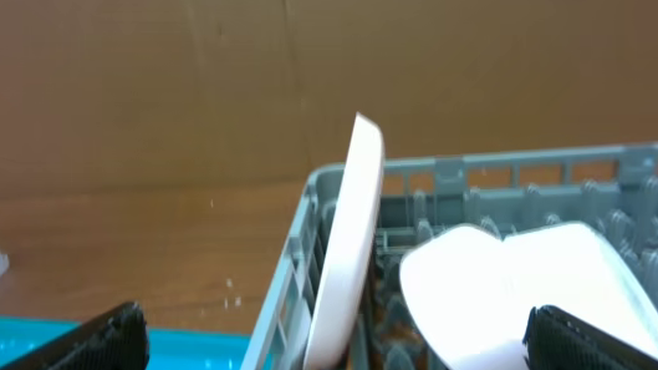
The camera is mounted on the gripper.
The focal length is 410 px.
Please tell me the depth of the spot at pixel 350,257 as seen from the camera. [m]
0.215 meters.
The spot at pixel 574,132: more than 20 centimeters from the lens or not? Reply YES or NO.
YES.
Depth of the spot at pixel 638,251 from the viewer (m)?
0.388 meters.
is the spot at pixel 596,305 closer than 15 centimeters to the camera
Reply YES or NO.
NO.
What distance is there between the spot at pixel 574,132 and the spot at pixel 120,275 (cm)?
65.3 centimeters.
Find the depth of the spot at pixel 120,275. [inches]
19.8 inches.
